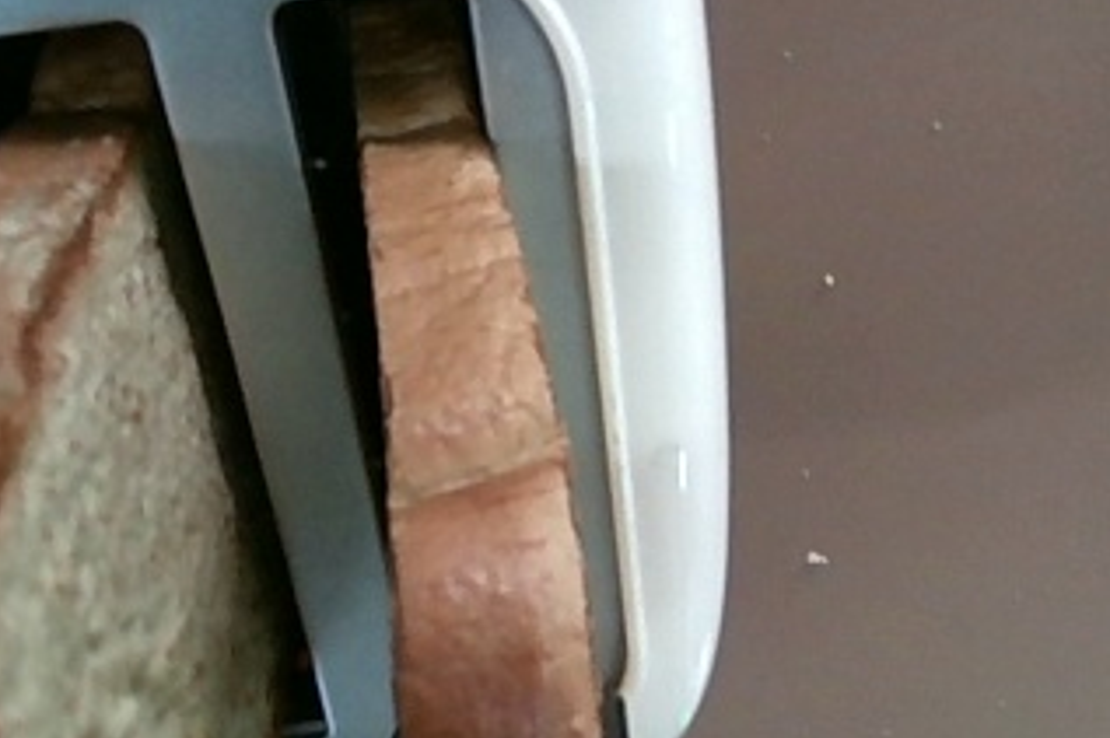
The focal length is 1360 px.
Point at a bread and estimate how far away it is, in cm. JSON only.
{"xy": [498, 697], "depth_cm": 12.5}
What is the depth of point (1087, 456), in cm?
42.8
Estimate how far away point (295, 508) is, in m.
0.210
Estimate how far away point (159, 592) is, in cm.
17.6
